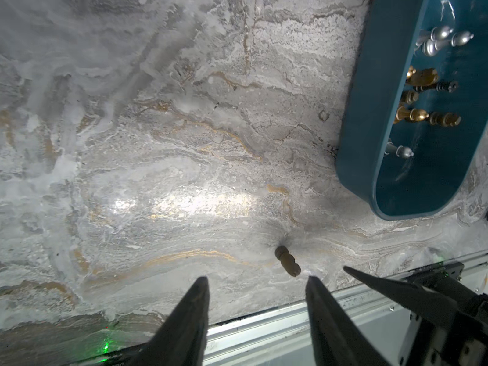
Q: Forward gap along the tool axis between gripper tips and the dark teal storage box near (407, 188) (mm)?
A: Estimated 177 millimeters.
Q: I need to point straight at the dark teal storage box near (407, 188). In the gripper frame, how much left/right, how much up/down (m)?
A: It's 0.202 meters to the right and 0.056 meters down.
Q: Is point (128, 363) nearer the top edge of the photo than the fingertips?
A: No.
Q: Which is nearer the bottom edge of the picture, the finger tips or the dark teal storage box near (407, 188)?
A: The finger tips are nearer the bottom of the picture than the dark teal storage box near (407, 188).
